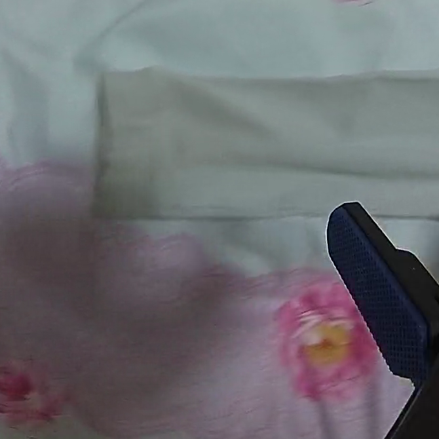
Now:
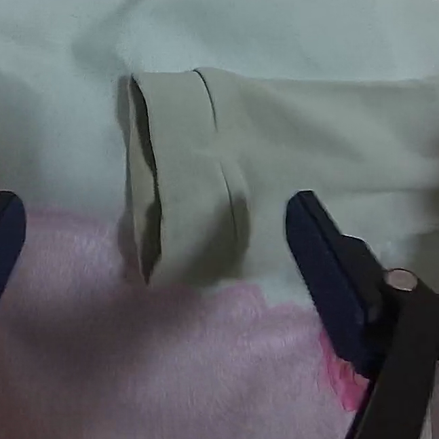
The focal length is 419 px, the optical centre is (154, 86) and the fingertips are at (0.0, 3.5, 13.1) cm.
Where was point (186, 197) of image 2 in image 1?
[128, 154]
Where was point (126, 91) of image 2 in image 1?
[100, 84]
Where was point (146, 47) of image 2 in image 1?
[118, 56]
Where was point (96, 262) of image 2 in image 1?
[77, 197]
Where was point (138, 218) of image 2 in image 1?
[100, 167]
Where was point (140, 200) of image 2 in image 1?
[101, 155]
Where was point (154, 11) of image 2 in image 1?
[122, 31]
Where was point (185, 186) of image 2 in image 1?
[129, 147]
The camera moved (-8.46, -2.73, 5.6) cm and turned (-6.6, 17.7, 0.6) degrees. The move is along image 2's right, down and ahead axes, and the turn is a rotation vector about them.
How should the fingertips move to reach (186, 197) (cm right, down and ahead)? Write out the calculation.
Match in image 1: (128, 154)
Lens distortion: small
Corrected for the turn = (128, 154) rotated by (6.6, -17.7, -0.6) degrees = (-7, 109)
Parallax in x = -7 - 186 = -193 px
Pixels from centre = -7 - 154 = -161 px
Depth = (focal length * move right - pixels from centre * move ahead) / parallax = (419 * (-8.46) - (-161) * 5.6) / (-193) = (-3544.74 - (-901.6)) / (-193) = -2643.14 / (-193) = 13.7 cm
Right of the camera = (x - centre x) * depth / focal length = (186 - 154) * 13.7 / 419 = 1.0 cm
Down from the camera = (y - centre y) * depth / focal length = (197 - 86) * 13.7 / 419 = 3.6 cm
Offset = (right, down, depth) - fingertips = (1.0, 3.6, 13.7) - (0.0, 3.5, 13.1) = (1.0, 0.1, 0.6) cm
Would closing now pinch that exact spot? maybe
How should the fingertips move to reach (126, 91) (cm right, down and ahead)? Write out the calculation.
Match in image 1: (100, 84)
Lens distortion: small
Corrected for the turn = (100, 84) rotated by (6.6, -17.7, -0.6) degrees = (-43, 34)
Parallax in x = -43 - 126 = -169 px
Pixels from centre = -43 - 154 = -197 px
Depth = (focal length * move right - pixels from centre * move ahead) / parallax = (419 * (-8.46) - (-197) * 5.6) / (-169) = (-3544.74 - (-1103.2)) / (-169) = -2441.54 / (-169) = 14.4 cm
Right of the camera = (x - centre x) * depth / focal length = (126 - 154) * 14.4 / 419 = -1.0 cm
Down from the camera = (y - centre y) * depth / focal length = (91 - 86) * 14.4 / 419 = 0.2 cm
Offset = (right, down, depth) - fingertips = (-1.0, 0.2, 14.4) - (0.0, 3.5, 13.1) = (-1.0, -3.3, 1.3) cm
Would closing now pinch that exact spot? no
